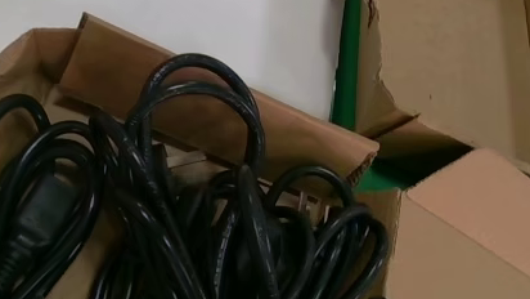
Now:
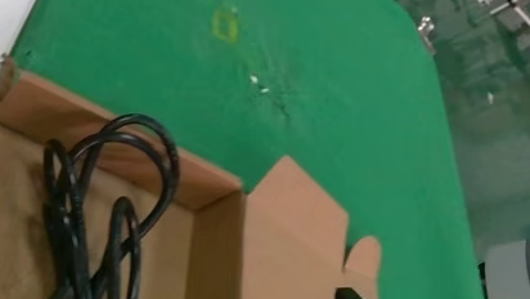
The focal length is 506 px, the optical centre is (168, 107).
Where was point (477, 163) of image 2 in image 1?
out of view
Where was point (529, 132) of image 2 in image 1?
out of view
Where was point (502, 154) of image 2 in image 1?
out of view
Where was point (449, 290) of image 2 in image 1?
out of view
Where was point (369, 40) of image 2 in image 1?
out of view
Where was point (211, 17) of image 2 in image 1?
out of view
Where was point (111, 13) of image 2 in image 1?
out of view
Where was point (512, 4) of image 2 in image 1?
out of view
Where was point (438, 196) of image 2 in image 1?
out of view
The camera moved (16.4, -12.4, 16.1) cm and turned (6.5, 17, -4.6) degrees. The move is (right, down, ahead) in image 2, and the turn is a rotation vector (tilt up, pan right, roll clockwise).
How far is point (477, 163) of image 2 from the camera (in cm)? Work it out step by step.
Match in image 1: out of view, so can't triangulate
Estimated depth: about 285.6 cm
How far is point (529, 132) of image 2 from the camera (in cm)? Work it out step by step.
Match in image 1: out of view, so can't triangulate
Estimated depth: about 351.0 cm
